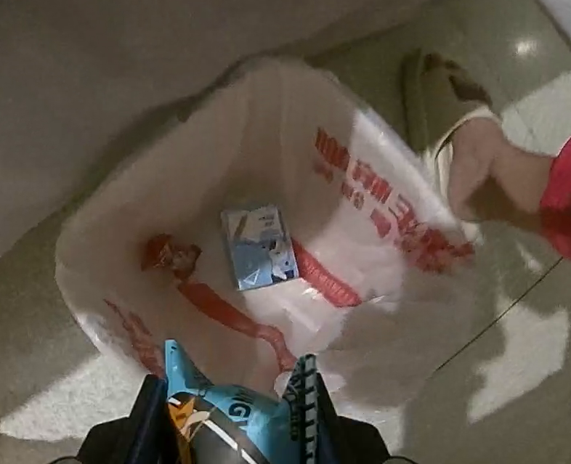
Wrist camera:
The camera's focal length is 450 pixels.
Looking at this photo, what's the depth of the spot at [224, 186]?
414mm, roughly.
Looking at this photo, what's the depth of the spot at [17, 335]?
432mm, roughly.
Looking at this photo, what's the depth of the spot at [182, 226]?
417mm, roughly.
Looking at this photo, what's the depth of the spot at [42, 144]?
177mm, roughly.
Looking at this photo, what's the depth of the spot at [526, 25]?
624mm, roughly.
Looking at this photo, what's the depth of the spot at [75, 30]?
114mm, roughly.
